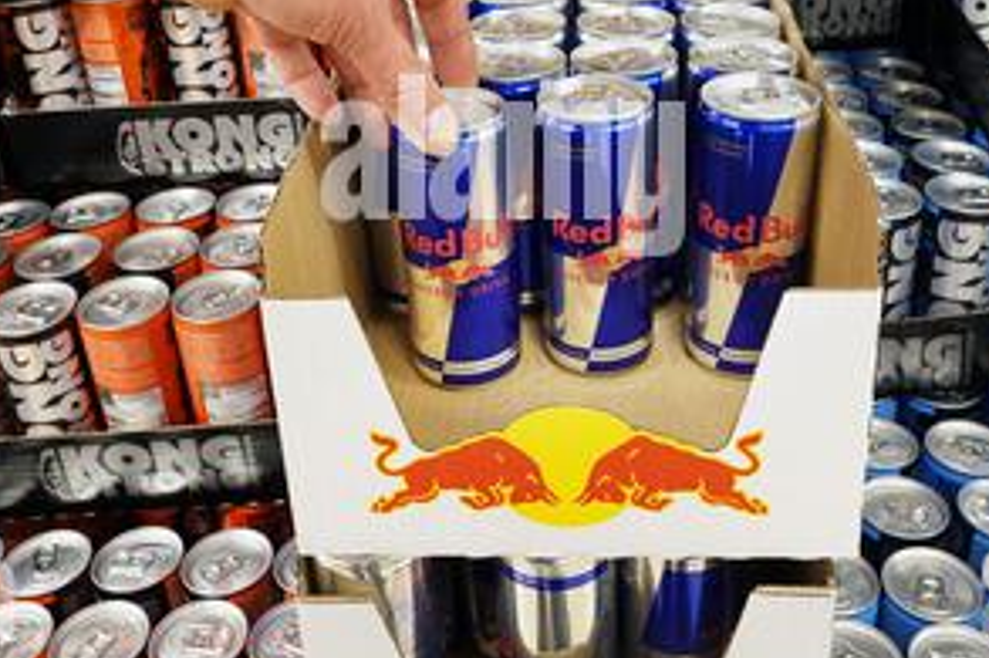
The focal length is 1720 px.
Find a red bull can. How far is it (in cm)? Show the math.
Location: (747, 210)
Edge pixels: (727, 372), (767, 75)
Size in the image = √((767 − 727)² + (372 − 75)²) = 300 px
True size ≈ 11.7 cm
Depth = focal length × true size ÷ size in the image = 1720 × 11.7 ÷ 300 = 67.1 cm
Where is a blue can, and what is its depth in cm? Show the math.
Location: (599, 221)
Edge pixels: (595, 75), (599, 372)
Size in the image = √((599 − 595)² + (372 − 75)²) = 297 px
True size ≈ 11.6 cm
Depth = focal length × true size ÷ size in the image = 1720 × 11.6 ÷ 297 = 67.2 cm
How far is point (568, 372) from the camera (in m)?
0.705
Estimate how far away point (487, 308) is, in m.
0.684
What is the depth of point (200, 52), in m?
1.055
